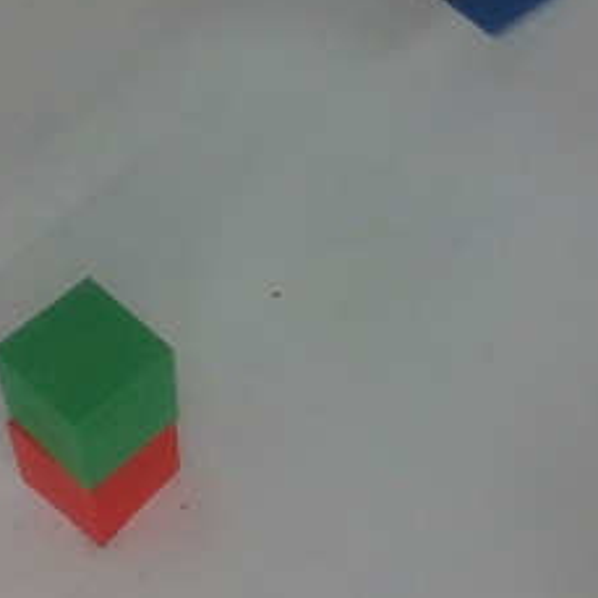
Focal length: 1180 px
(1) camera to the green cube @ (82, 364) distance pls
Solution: Looks like 17.5 in.
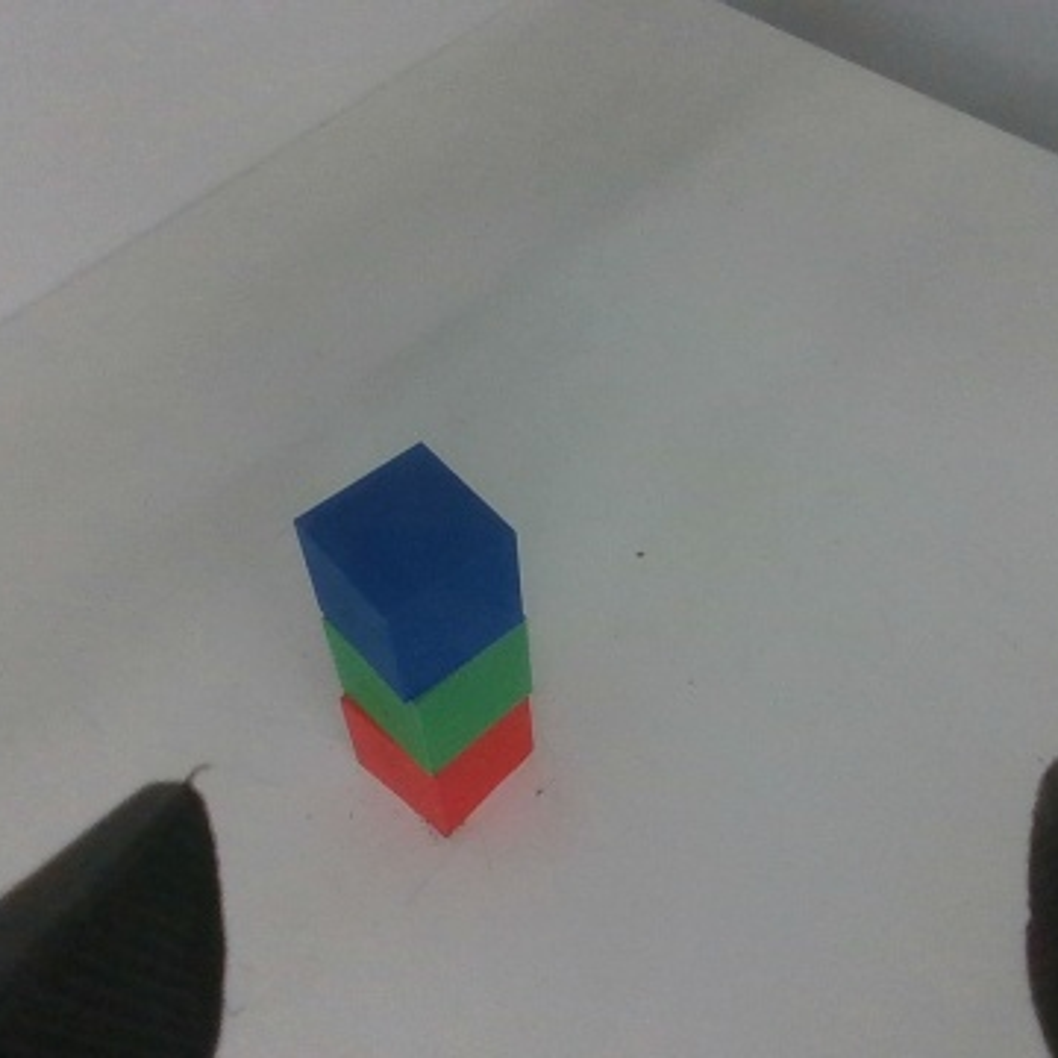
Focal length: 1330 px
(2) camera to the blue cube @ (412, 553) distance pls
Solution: Looks like 16.4 in.
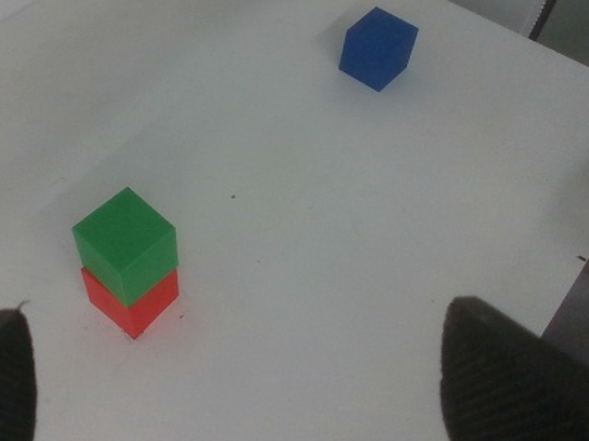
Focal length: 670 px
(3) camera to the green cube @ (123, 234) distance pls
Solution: Looks like 17.6 in.
